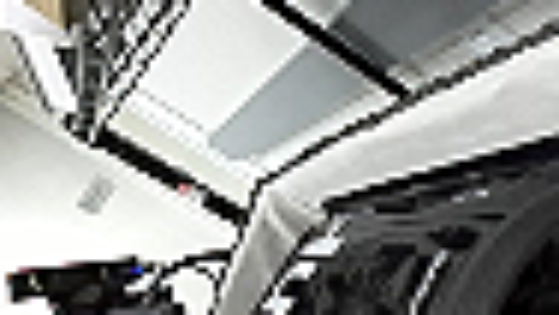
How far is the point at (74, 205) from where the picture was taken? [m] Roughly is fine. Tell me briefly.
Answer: The distance between the lens and the point at (74, 205) is 2.85 metres.
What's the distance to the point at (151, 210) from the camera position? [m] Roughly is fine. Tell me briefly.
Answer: In camera coordinates, the point at (151, 210) has a depth of 2.94 metres.
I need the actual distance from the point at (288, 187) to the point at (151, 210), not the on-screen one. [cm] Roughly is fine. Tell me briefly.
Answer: The real-world distance between the point at (288, 187) and the point at (151, 210) is approximately 264 centimetres.
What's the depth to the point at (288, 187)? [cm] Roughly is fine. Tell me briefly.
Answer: Measured from the camera, the point at (288, 187) is 41 centimetres away.
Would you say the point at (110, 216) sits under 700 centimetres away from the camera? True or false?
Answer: True.
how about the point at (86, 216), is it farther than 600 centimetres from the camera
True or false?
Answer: False.
